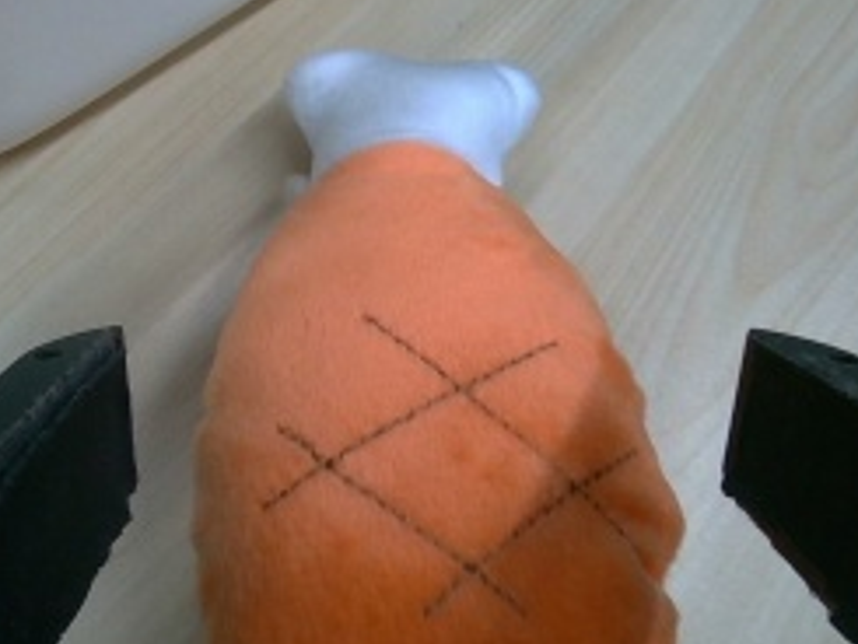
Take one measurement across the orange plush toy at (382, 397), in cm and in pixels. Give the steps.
Actual size ≈ 6.7 cm
Endpoints: (208, 397), (639, 397)
Size in the image = 639 - 208 = 431 px
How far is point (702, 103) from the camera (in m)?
0.195
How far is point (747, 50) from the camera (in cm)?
20.3
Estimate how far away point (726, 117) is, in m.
0.195
